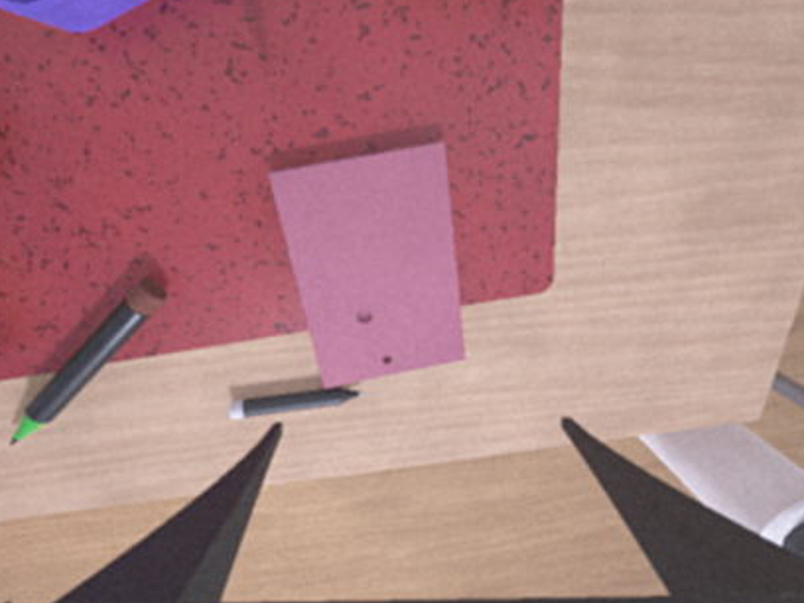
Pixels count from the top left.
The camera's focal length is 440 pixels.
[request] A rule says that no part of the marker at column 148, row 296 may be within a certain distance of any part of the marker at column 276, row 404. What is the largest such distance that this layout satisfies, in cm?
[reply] 7.3 centimeters
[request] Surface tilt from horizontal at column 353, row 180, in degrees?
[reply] 0°
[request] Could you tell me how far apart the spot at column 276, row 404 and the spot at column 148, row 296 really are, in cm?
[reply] 10.4 centimeters
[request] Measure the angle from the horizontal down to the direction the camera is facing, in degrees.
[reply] 66°
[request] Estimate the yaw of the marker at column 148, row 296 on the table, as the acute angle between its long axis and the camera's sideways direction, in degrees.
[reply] 42°
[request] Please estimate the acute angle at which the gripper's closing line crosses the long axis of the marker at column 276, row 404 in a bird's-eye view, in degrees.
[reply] 3°
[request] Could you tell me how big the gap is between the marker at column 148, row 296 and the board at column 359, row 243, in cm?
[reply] 7.5 centimeters
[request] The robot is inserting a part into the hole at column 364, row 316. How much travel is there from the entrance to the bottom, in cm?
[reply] 0.4 centimeters
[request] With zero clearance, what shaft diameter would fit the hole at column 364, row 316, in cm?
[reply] 1.0 centimeters
